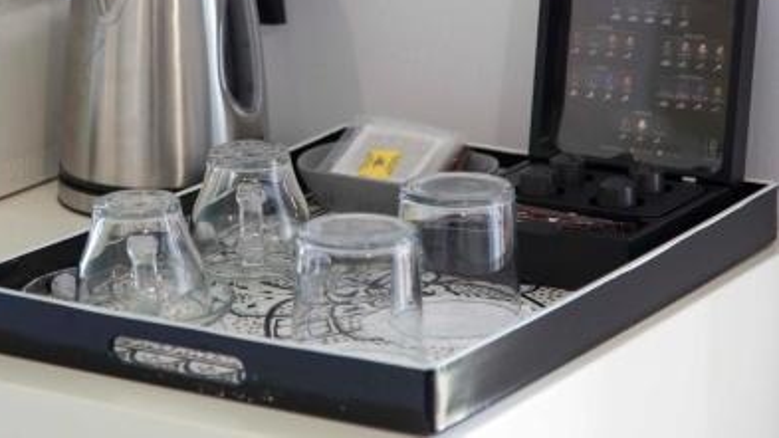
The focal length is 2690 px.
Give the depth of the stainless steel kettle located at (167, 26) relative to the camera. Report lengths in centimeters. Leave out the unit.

179.3

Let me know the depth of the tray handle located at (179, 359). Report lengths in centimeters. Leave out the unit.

152.7

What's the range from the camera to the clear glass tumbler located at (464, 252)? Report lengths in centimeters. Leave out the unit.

163.8

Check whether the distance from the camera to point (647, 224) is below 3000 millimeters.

yes

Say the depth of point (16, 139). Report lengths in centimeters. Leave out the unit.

190.4

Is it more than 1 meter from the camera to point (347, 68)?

yes

